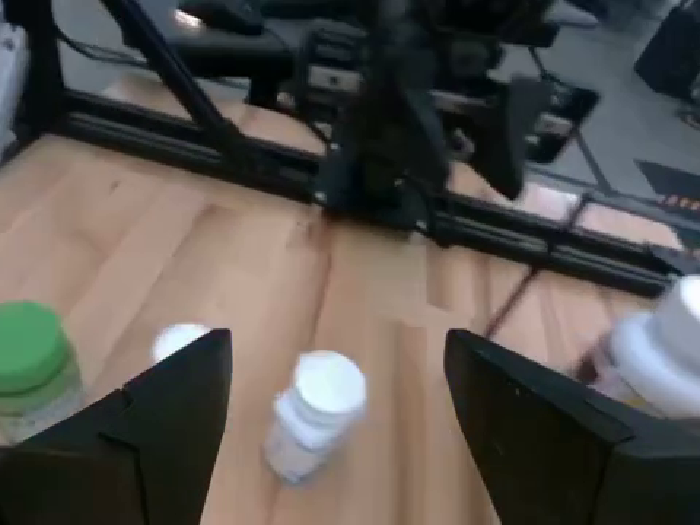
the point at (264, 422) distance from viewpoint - 31 cm
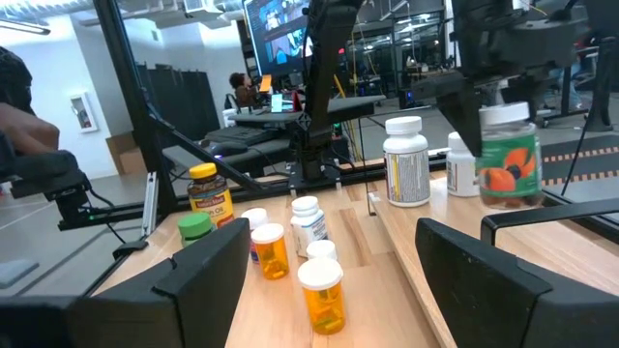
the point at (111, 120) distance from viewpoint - 458 cm
